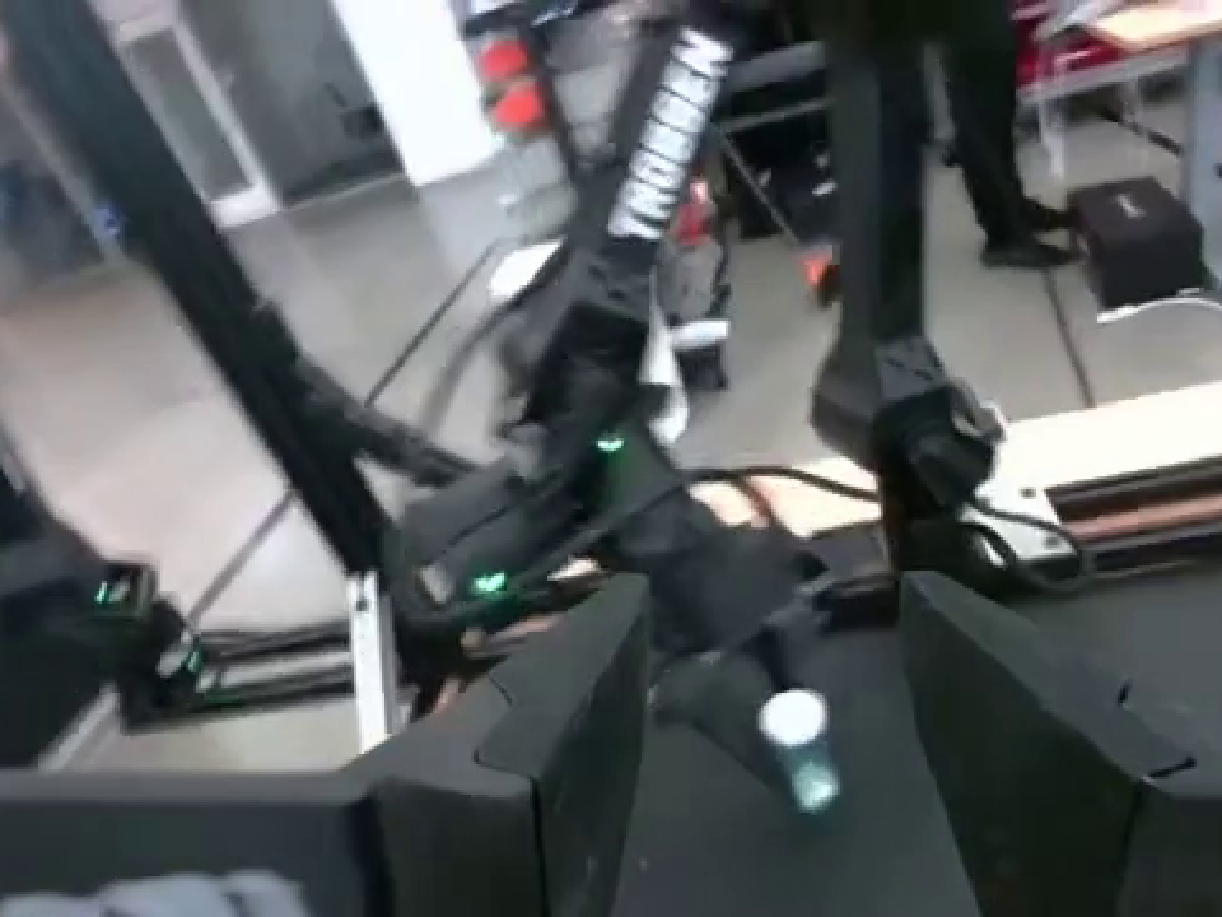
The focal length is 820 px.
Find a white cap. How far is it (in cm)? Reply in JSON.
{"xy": [795, 717], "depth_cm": 37.8}
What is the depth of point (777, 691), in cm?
39.9
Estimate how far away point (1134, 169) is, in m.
3.145
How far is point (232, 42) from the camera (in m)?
4.793
